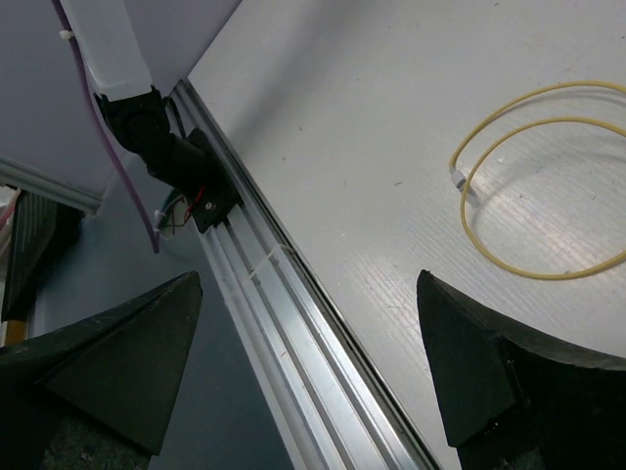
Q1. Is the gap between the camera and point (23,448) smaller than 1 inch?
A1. no

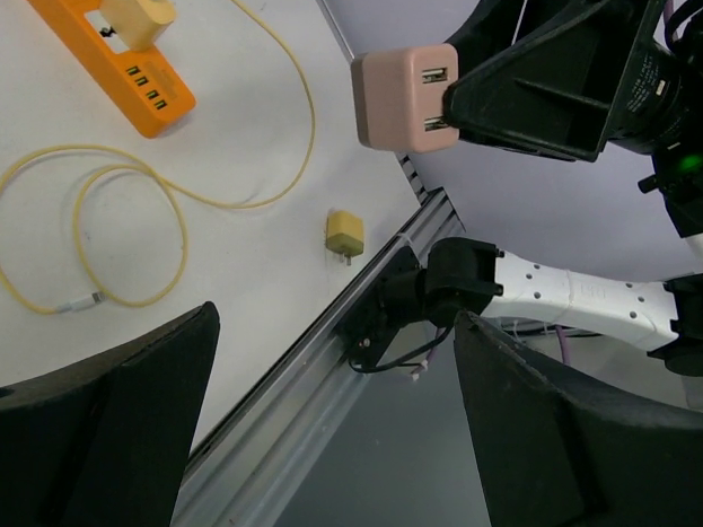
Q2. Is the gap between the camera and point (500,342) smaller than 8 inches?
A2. yes

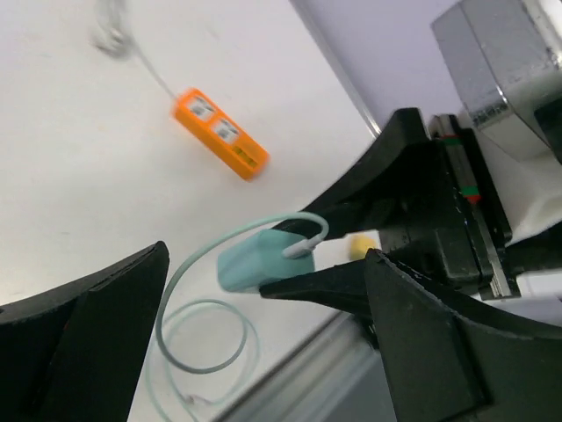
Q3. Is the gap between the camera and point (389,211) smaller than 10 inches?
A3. yes

